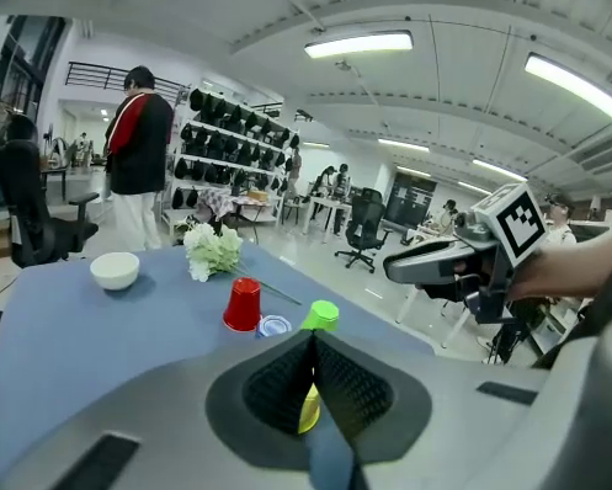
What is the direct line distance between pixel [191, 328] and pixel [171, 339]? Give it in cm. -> 3.9 centimetres.
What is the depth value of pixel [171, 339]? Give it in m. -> 0.242 metres.
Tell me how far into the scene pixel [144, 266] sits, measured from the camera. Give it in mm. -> 369 millimetres.
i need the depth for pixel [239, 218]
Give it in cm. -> 257.2 centimetres.
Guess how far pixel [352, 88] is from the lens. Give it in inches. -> 102.7 inches.
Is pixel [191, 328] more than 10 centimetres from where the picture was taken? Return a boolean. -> True
